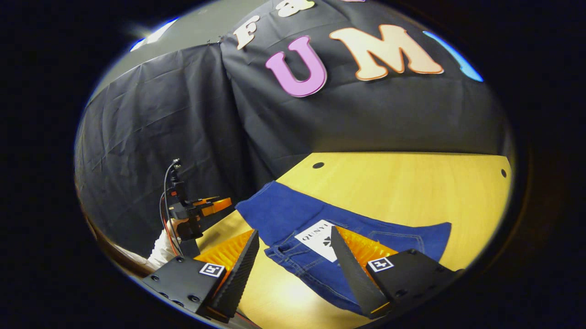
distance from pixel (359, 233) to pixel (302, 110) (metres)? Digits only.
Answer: 0.678
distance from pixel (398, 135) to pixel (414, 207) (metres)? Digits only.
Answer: 0.342
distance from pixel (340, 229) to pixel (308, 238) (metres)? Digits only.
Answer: 0.175
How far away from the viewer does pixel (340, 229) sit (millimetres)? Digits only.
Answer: 131
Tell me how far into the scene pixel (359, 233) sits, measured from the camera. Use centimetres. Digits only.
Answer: 25.5
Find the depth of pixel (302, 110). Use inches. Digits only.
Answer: 28.1
